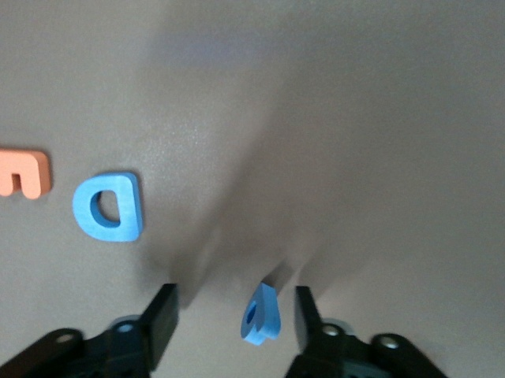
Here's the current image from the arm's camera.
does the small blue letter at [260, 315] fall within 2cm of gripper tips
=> no
